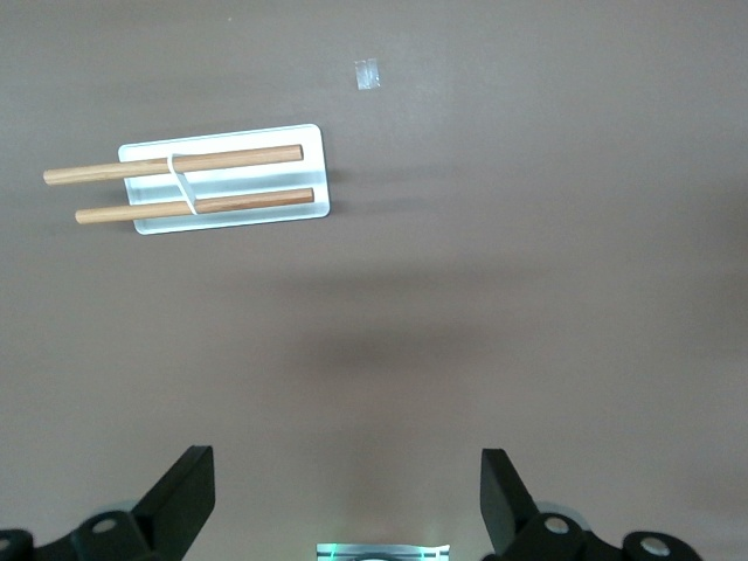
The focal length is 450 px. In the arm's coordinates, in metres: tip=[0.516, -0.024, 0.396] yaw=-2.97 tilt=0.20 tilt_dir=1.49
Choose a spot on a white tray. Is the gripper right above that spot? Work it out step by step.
White tray: at (302, 174)
Going straight down, the gripper lands at: (385, 245)
Error right in the image ≈ -0.097 m
Error up in the image ≈ 0.086 m
Image right, in the arm's axes = (cos(yaw), sin(yaw)) = (cos(-2.97), sin(-2.97)) = (-0.985, -0.171)
Image up, in the arm's axes = (-sin(yaw), cos(yaw)) = (0.171, -0.985)
Move = error right × image right + error up × image up = -0.097 × (-0.985, -0.171) + 0.086 × (0.171, -0.985) = (0.110, -0.068) m
Goal = tip + move = (0.516, -0.024) + (0.110, -0.068) = (0.626, -0.092) m
Length of the move = √(0.110² + (-0.068)²) = 0.129 m
Lined up (within 0.02 m)? 0.129 ≥ 0.02, so no
